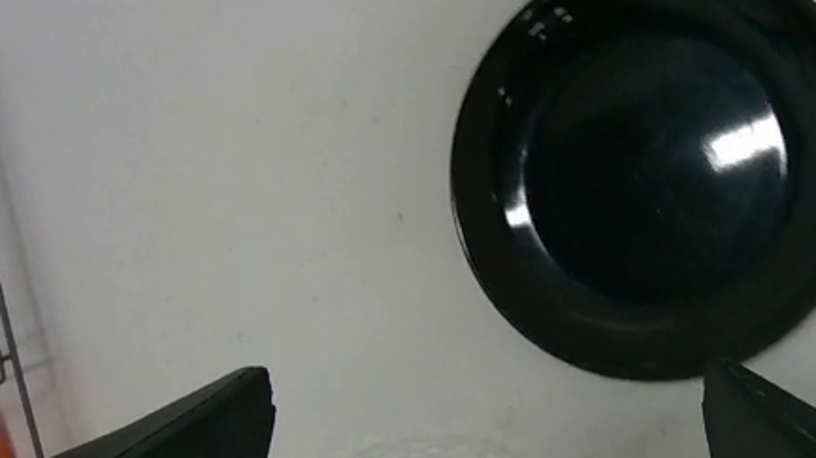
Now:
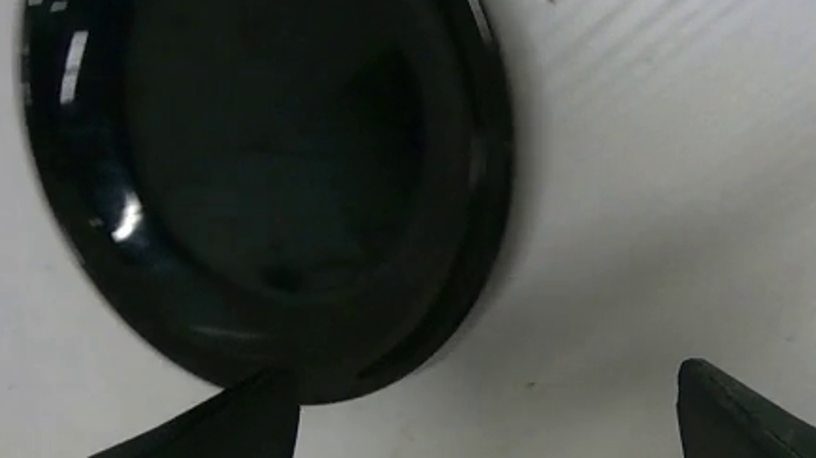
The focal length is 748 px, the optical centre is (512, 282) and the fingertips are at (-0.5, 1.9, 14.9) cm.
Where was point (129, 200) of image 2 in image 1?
[523, 188]
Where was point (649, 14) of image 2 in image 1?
out of view
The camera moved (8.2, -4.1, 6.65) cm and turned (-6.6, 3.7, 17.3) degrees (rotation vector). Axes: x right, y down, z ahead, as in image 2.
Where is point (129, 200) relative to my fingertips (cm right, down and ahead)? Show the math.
In image 1: (523, 188)
Lens distortion: small
With the camera's turn undone = (523, 188) rotated by (6.6, -3.7, -17.3) degrees = (433, 108)
Parallax in x = 433 - 129 = 304 px
Pixels from centre = 433 - 512 = -79 px
Depth = (focal length · move right - pixels from centre · move ahead) / parallax = (748 · 8.2 - (-79) · 6.65) / 304 = (6133.6 - (-525.35)) / 304 = 6658.95 / 304 = 21.9 cm
Right of the camera = (x - centre x) · depth / focal length = (129 - 512) · 21.9 / 748 = -11.2 cm
Down from the camera = (y - centre y) · depth / focal length = (200 - 282) · 21.9 / 748 = -2.4 cm
From the fingertips = (right, down, depth) - fingertips = (-11.2, -2.4, 21.9) - (-0.5, 1.9, 14.9) = (-10.7, -4.3, 7.0) cm
If I closed now, would that point be between the fingertips? no
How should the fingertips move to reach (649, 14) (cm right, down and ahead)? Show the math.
In image 1: out of view, so can't triangulate
Depth by eye ≈ 16.9 cm
Right of the camera = (x - centre x) · depth / focal length = (649 - 512) · 16.9 / 748 = 3.1 cm
Down from the camera = (y - centre y) · depth / focal length = (14 - 282) · 16.9 / 748 = -6.1 cm
From the fingertips = (right, down, depth) - fingertips = (3.1, -6.1, 16.9) - (-0.5, 1.9, 14.9) = (3.6, -8.0, 2.0) cm
If I closed now, would that point be between the fingertips? no
